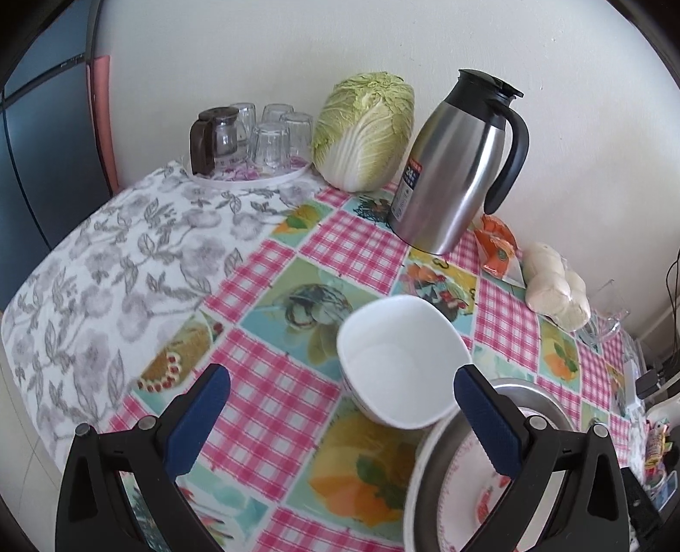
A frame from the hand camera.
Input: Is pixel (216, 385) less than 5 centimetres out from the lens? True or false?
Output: False.
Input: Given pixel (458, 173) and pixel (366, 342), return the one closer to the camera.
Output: Pixel (366, 342).
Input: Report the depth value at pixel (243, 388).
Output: 21.1 centimetres.
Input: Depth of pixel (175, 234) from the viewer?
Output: 31.4 centimetres.
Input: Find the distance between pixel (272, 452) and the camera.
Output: 17.9 centimetres.
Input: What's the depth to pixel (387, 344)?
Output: 26.5 centimetres.
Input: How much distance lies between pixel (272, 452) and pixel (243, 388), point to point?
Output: 6.3 centimetres.
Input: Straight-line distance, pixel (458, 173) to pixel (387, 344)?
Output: 23.1 centimetres.
